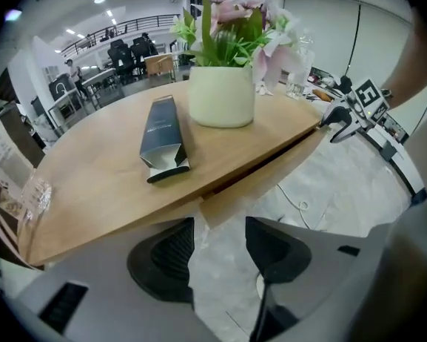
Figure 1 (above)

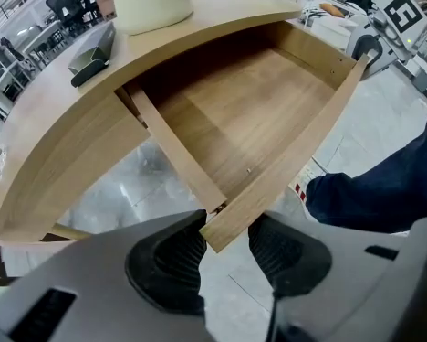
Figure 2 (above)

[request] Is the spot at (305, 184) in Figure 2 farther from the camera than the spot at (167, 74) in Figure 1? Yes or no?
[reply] no
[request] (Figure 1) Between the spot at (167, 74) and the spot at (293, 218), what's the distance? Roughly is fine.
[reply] roughly 129 inches
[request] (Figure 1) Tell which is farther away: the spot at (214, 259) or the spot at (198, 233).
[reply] the spot at (198, 233)
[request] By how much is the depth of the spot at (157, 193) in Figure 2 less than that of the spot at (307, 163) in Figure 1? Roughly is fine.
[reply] 5 inches
